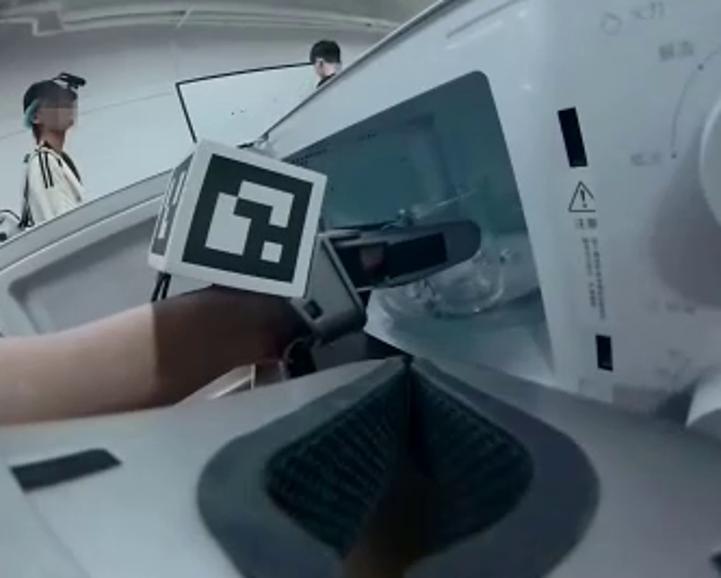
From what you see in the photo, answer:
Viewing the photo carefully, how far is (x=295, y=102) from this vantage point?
85.55 inches

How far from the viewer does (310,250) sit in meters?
0.15

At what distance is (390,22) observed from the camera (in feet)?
13.48

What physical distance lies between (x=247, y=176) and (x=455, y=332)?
21.1 centimetres

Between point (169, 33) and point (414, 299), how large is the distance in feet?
13.36

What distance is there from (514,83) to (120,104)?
3.77m

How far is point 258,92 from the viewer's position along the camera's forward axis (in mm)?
1995

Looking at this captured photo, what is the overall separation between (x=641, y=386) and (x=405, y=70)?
0.17 metres

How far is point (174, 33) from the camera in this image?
8.603 ft

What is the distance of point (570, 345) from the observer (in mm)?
145

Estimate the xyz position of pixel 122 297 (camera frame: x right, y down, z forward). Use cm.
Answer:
(-25.1, 2.0, 32.2)

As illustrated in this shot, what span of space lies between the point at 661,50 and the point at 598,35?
0.60 inches

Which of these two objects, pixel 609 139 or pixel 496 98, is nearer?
pixel 609 139

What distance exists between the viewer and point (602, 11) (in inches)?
1.68

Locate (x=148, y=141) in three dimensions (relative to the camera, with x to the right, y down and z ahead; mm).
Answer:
(-2138, -1311, 2763)

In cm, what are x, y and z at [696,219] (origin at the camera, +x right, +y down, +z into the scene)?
(7.7, -1.1, 5.2)

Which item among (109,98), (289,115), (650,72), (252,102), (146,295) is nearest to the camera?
(650,72)

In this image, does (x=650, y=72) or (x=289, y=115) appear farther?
(x=289, y=115)

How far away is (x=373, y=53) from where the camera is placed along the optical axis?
14.3 centimetres

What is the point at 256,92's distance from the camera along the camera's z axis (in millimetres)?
1985

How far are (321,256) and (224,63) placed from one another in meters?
4.08

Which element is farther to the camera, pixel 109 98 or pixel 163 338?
pixel 109 98

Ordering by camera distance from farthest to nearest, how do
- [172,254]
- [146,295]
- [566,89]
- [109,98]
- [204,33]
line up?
[204,33] > [109,98] > [146,295] > [172,254] > [566,89]
